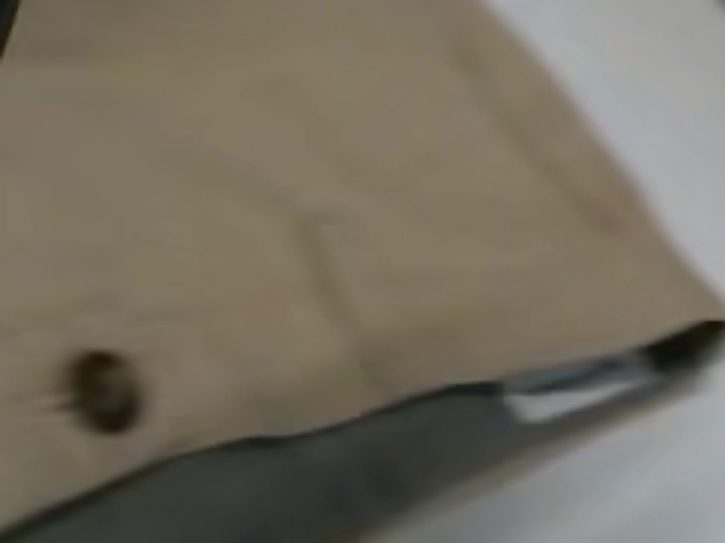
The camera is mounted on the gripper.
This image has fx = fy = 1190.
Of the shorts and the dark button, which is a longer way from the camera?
Of the shorts and the dark button, the one sitting further away is the shorts.
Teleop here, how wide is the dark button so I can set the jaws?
The dark button measures 0.6 inches across.
